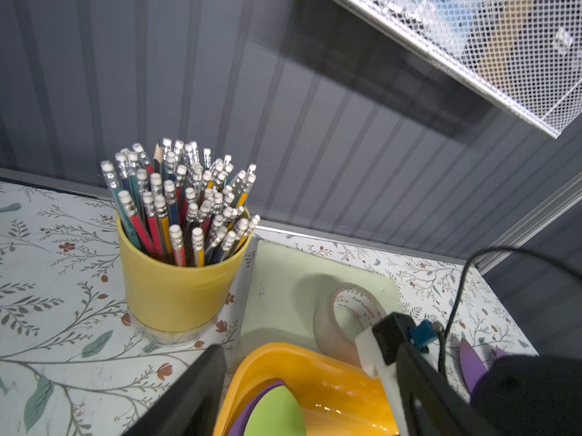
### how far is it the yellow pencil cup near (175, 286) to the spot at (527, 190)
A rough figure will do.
0.78 meters

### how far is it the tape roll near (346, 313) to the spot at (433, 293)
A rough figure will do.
0.30 meters

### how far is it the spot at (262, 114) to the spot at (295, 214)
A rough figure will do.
0.22 meters

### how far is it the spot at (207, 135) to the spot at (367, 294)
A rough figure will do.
0.34 meters

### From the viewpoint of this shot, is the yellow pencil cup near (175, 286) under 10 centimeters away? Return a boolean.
false

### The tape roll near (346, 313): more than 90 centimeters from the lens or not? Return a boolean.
false

